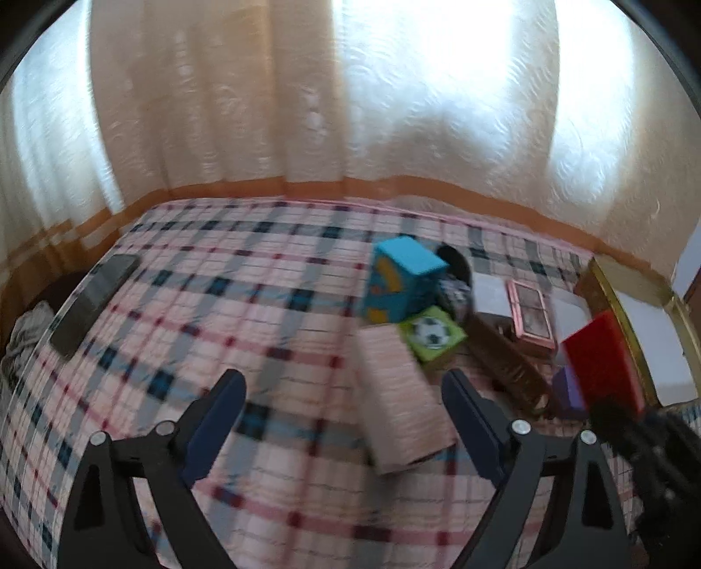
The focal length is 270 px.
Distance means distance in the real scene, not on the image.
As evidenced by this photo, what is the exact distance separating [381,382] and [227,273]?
0.195 meters

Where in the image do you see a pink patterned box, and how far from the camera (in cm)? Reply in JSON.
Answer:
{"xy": [398, 394], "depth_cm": 12.4}

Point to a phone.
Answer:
(91, 302)

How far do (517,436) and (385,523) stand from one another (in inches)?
3.88

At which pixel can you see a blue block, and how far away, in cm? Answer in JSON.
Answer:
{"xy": [403, 280], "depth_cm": 15.9}

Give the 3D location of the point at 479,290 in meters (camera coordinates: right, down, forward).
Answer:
(0.116, -0.007, 0.207)

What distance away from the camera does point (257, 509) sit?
0.112m

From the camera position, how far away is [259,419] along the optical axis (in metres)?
0.153

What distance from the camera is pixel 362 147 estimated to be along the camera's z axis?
11.45 inches

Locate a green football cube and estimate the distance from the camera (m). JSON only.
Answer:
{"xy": [431, 335], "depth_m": 0.162}

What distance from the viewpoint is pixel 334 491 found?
12.3 centimetres

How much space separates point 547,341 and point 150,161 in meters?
0.597

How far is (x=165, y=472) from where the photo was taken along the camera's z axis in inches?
1.87

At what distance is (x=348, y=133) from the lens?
0.280 meters

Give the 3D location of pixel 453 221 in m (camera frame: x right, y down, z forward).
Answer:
(0.144, -0.101, 0.319)

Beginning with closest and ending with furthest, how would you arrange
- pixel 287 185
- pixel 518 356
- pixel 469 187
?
pixel 518 356 → pixel 469 187 → pixel 287 185

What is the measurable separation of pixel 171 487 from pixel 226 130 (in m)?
0.398

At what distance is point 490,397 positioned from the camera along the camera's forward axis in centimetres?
16.1

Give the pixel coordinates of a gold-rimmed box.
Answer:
(613, 280)

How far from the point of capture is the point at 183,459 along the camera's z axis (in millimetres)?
56

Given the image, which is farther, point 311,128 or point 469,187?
point 469,187

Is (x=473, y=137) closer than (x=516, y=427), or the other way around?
(x=516, y=427)
